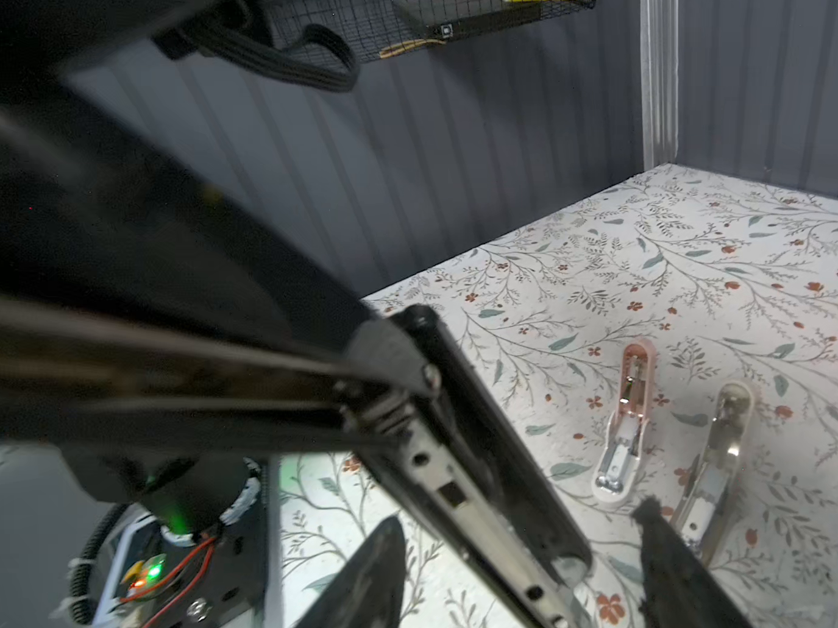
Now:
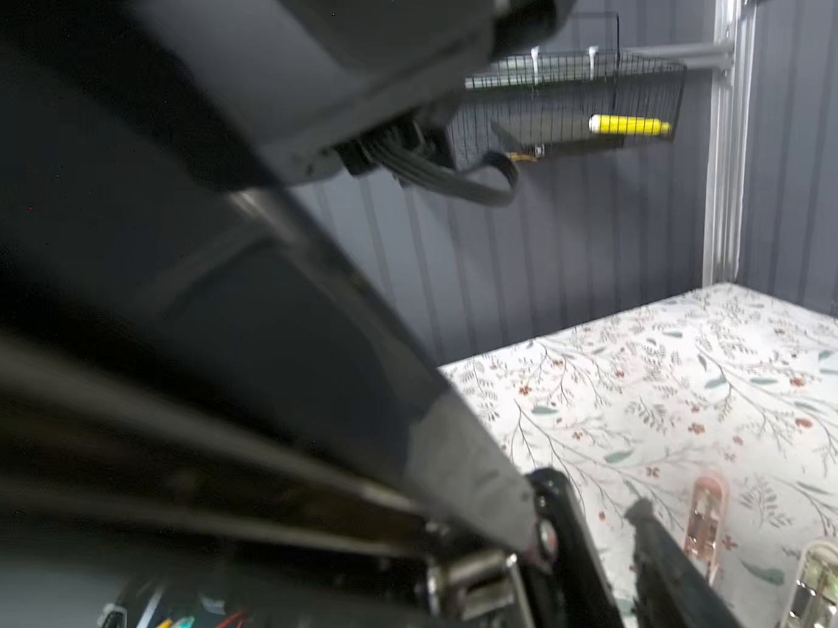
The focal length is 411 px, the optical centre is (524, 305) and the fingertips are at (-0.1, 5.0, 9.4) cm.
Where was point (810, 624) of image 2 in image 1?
[724, 451]
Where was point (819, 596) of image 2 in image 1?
[731, 426]
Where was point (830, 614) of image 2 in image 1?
[740, 439]
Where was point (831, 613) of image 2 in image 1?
[740, 438]
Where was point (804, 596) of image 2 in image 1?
[719, 429]
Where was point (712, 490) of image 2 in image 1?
[639, 354]
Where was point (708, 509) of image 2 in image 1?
[638, 373]
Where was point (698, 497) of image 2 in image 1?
[628, 364]
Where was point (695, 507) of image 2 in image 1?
[627, 373]
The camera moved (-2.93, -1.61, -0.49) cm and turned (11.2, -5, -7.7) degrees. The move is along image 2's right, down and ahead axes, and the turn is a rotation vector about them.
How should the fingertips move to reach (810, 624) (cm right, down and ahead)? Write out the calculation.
Match in image 1: (724, 451)
Lens distortion: small
Without the rotation = (724, 451) rotated by (-11.2, 5, 7.7) degrees = (764, 593)
Parallax in x = 764 − 810 = -46 px
Pixels from centre = 764 − 524 = 240 px
Depth = (focal length × move right − pixels from centre × move ahead) ÷ parallax = (411 × (-2.93) − 240 × (-0.49)) ÷ (-46) = (-1204.23 − (-117.6)) ÷ (-46) = -1086.63 ÷ (-46) = 23.6 cm
Right of the camera ≈ 16.6 cm
Down from the camera ≈ 17.3 cm
Offset = (right, down, depth) − fingertips = (16.6, 17.3, 23.6) − (-0.1, 5.0, 9.4) = (16.7, 12.3, 14.2) cm
If I closed now, would that point be between the fingertips? no
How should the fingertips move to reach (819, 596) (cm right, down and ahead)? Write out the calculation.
Match in image 1: (731, 426)
Lens distortion: small
Without the rotation = (731, 426) rotated by (-11.2, 5, 7.7) degrees = (773, 563)
Parallax in x = 773 − 819 = -46 px
Pixels from centre = 773 − 524 = 249 px
Depth = (focal length × move right − pixels from centre × move ahead) ÷ parallax = (411 × (-2.93) − 249 × (-0.49)) ÷ (-46) = (-1204.23 − (-122.01)) ÷ (-46) = -1082.22 ÷ (-46) = 23.5 cm
Right of the camera ≈ 17.0 cm
Down from the camera ≈ 15.7 cm
Offset = (right, down, depth) − fingertips = (17.0, 15.7, 23.5) − (-0.1, 5.0, 9.4) = (17.1, 10.7, 14.1) cm
If I closed now, would that point be between the fingertips? no
